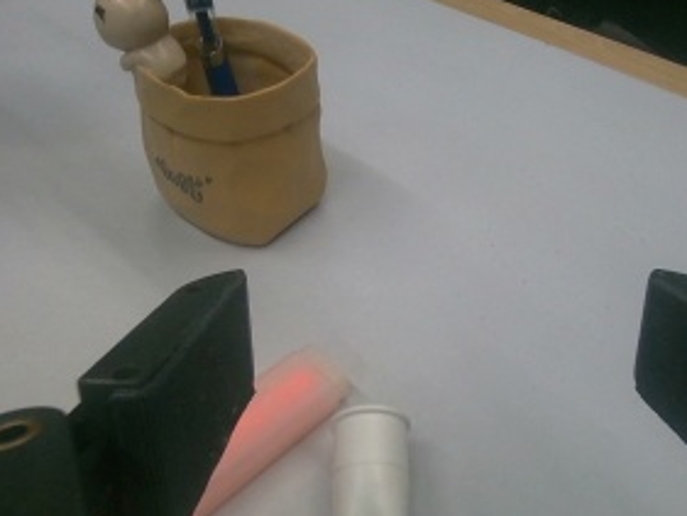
1. How far away does the point at column 653, row 194 sit from the point where this was shot in inches?
11.0 inches
2. What's the depth to the point at column 147, row 47 in inches?
8.5 inches
3. What distance separates the point at column 152, row 509 from the camera in inches?
2.6 inches
4. Which is nearer to us in this shot, the point at column 431, row 514 or the point at column 460, row 179?
The point at column 431, row 514
5. Find the depth of the point at column 536, row 35. In inches, please.
18.4 inches
6. How far does the camera sit from the point at column 72, row 233 in inches?
10.4 inches
